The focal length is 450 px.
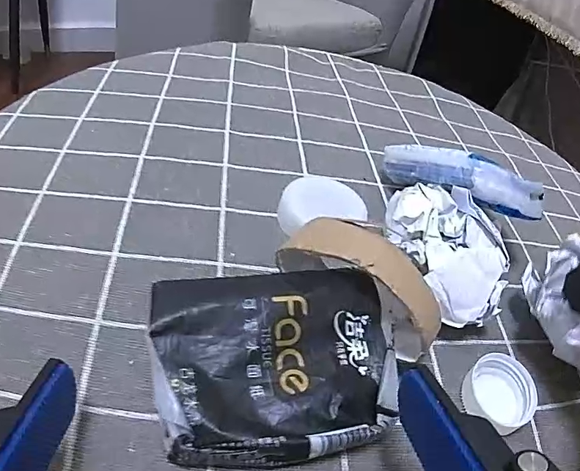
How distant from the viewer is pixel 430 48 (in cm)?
142.7

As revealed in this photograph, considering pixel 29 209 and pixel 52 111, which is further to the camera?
pixel 52 111

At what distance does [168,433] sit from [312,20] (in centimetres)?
104.7

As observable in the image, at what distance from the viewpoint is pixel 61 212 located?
0.174m

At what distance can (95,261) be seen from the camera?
0.526ft

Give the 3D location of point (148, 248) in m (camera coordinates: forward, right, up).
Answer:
(0.171, -0.056, -0.005)

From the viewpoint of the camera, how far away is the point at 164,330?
0.123m

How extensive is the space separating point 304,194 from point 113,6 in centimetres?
156.6

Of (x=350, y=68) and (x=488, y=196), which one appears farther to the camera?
(x=350, y=68)

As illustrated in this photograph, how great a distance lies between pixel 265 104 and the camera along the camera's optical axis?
0.277m

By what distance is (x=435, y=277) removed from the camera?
0.522ft

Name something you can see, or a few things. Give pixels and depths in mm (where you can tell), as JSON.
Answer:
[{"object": "blue-white plastic wrapper", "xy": [465, 176], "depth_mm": 178}, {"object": "white lid", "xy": [497, 388], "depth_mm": 155}, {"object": "cardboard tape ring", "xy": [374, 265]}, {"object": "grey checked cloth", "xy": [106, 213], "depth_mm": 179}, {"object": "white cup", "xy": [322, 205]}]

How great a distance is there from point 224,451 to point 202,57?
274 millimetres

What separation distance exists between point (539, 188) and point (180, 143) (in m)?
0.181

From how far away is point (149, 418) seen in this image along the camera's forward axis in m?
0.123

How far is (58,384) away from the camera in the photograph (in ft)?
0.310

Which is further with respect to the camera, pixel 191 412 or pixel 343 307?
pixel 343 307

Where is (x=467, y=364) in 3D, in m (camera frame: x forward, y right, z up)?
(0.165, 0.072, -0.050)
